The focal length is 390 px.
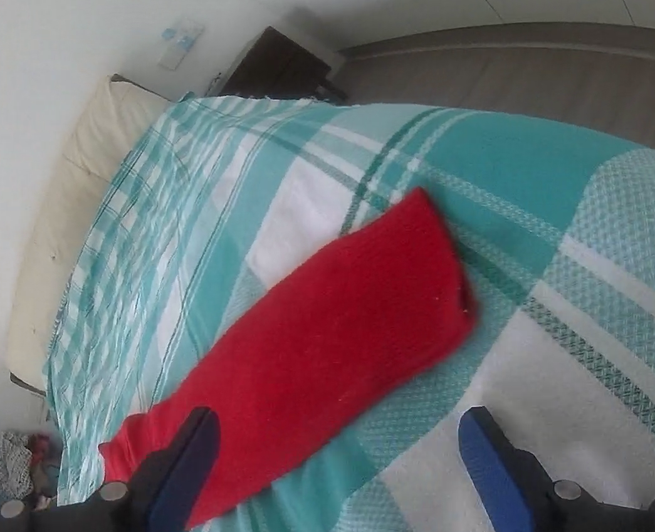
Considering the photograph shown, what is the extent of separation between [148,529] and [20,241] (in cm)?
204.5

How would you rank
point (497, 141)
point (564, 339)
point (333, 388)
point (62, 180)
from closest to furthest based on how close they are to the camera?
point (564, 339), point (497, 141), point (333, 388), point (62, 180)

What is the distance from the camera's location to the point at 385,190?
172mm

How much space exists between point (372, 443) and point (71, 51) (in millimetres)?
1961

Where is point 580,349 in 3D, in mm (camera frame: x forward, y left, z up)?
(88, -70, -21)

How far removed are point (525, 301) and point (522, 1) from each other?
0.980m

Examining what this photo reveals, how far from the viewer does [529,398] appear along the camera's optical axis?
0.095 m

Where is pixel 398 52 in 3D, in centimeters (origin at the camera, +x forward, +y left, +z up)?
(138.8, -27.9, 88.2)

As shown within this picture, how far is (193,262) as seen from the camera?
0.378 meters

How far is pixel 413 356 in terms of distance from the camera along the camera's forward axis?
0.444 ft

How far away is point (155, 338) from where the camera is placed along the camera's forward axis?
0.436 meters

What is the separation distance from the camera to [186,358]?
32.4 cm

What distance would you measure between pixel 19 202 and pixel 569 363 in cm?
206.1

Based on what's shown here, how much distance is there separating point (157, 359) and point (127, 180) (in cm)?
119.8

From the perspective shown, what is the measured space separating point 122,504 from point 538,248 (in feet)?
0.438

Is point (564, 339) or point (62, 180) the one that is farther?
point (62, 180)

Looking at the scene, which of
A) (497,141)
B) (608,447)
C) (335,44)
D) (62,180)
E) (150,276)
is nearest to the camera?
(608,447)

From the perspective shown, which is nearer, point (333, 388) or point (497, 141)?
point (497, 141)

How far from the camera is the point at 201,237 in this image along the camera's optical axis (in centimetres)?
38.0

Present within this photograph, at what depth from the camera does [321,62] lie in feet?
4.774

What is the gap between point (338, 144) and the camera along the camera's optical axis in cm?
21.4

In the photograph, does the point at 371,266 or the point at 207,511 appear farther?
the point at 207,511

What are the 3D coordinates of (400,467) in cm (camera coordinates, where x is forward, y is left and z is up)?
(12.1, -2.6, -7.1)
